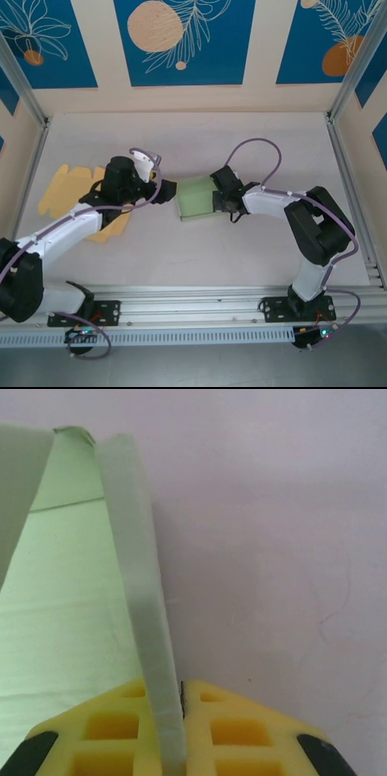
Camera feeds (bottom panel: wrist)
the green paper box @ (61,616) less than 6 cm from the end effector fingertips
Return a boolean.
true
